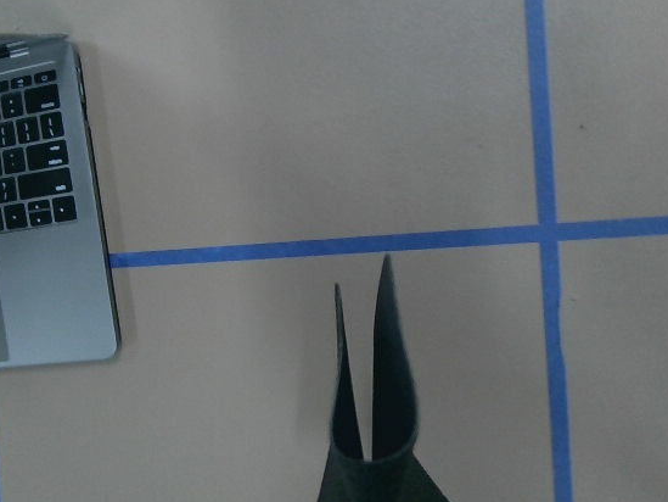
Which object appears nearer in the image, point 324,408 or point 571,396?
point 571,396

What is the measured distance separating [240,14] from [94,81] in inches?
4.30

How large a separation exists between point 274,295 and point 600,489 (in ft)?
0.720

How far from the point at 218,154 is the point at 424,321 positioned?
0.539ft

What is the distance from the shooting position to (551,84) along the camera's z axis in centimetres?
31.0

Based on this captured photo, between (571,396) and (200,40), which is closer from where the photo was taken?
(571,396)

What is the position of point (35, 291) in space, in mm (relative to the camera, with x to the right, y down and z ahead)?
(-203, 28, 380)

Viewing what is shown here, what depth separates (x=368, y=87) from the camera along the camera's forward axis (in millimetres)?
331

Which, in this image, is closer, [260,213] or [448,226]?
[448,226]

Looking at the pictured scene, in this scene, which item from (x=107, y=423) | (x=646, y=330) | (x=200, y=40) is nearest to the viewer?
(x=646, y=330)

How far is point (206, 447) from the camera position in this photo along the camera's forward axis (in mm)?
372

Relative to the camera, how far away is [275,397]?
14.14 inches

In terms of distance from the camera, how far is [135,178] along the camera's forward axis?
0.367 metres

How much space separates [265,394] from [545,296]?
181 millimetres

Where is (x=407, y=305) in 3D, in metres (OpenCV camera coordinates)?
(0.043, 0.032, 0.336)

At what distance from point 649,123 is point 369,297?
0.181 m

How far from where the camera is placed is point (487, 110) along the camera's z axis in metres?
0.318

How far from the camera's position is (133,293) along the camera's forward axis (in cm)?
37.3

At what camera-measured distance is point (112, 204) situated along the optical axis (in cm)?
37.1

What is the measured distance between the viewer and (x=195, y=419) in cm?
37.2

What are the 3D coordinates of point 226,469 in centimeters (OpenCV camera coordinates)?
(-7.0, 14.4, 37.1)

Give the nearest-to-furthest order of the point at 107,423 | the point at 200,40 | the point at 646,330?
the point at 646,330
the point at 200,40
the point at 107,423

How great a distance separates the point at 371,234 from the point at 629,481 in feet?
0.659
